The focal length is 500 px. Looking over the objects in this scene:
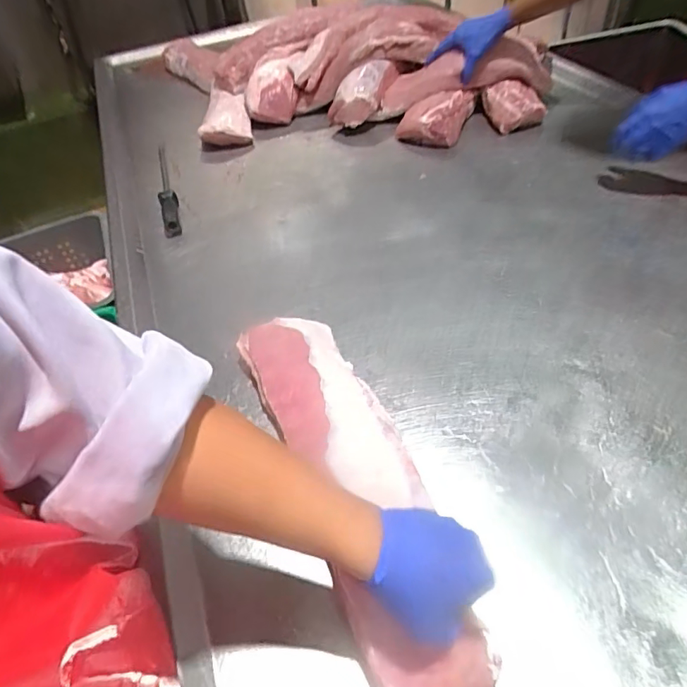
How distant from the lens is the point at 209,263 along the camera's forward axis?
910 millimetres

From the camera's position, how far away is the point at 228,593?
493 mm

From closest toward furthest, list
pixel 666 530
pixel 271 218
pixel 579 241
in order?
pixel 666 530
pixel 579 241
pixel 271 218

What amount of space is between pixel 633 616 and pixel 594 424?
211 millimetres

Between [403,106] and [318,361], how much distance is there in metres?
0.920

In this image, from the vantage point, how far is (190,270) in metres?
0.911

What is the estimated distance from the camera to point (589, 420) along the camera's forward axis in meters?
0.602

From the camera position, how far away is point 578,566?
48.7 centimetres

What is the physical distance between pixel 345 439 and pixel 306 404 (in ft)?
0.230

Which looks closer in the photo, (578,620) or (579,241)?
(578,620)

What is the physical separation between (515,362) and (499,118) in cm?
78.8

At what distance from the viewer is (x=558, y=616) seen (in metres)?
0.461

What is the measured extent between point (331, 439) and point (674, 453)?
15.26 inches

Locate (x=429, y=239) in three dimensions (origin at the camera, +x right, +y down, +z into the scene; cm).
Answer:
(15.7, -19.0, 90.9)

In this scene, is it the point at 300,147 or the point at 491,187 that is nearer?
the point at 491,187

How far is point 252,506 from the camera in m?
0.322

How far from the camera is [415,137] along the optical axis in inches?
46.45

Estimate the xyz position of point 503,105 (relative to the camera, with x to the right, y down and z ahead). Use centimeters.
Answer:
(38.9, -58.0, 121.0)

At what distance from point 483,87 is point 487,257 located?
0.685 metres

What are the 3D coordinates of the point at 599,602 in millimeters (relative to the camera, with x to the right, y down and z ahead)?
(241, 243, 466)

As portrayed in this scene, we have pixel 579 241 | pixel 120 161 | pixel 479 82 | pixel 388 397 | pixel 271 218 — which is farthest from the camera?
pixel 479 82

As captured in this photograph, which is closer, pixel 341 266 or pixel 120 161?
pixel 341 266

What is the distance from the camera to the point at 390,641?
414 mm
